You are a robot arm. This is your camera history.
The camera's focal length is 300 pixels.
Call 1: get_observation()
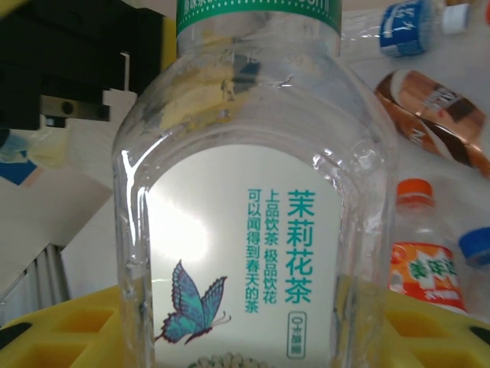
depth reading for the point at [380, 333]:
0.060 m
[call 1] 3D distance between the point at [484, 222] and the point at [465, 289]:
0.082 m
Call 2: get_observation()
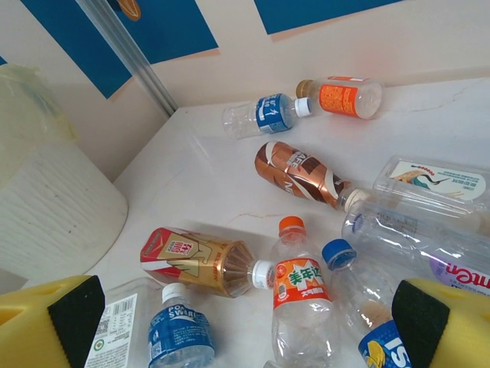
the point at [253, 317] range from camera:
0.335 m
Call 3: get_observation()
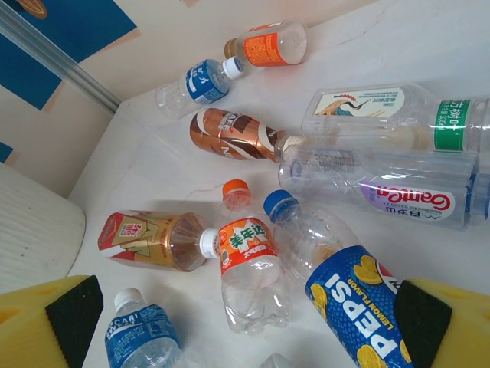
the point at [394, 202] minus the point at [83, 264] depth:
-0.278 m
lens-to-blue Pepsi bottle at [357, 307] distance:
0.185 m
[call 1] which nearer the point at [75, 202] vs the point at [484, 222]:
The point at [484, 222]
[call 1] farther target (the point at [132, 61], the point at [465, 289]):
The point at [465, 289]
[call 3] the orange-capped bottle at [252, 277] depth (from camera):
0.245 m
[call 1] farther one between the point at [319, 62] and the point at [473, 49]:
The point at [473, 49]
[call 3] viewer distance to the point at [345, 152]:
0.270 m
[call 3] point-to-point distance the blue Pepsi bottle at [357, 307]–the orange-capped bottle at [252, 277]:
0.087 m
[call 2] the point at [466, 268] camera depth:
0.234 m
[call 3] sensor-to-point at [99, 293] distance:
0.095 m
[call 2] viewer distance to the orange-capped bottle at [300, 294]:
0.269 m
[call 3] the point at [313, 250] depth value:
0.219 m
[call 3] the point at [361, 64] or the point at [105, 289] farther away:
The point at [105, 289]
